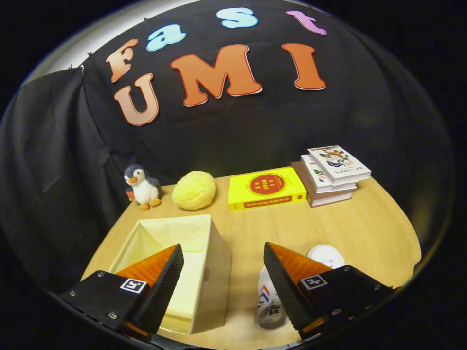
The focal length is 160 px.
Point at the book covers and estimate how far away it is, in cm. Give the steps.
Position in the image: (267, 186)
Edge pixels: (228, 194), (302, 182)
Size in the image = √((302 - 228)² + (194 - 182)²) = 75 px
Real size ≈ 25.2 cm
Depth = focal length × real size / size in the image = 160 × 25.2 / 75 = 53.8 cm
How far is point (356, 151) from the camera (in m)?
0.595
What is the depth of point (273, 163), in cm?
73.3
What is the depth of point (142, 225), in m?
0.326
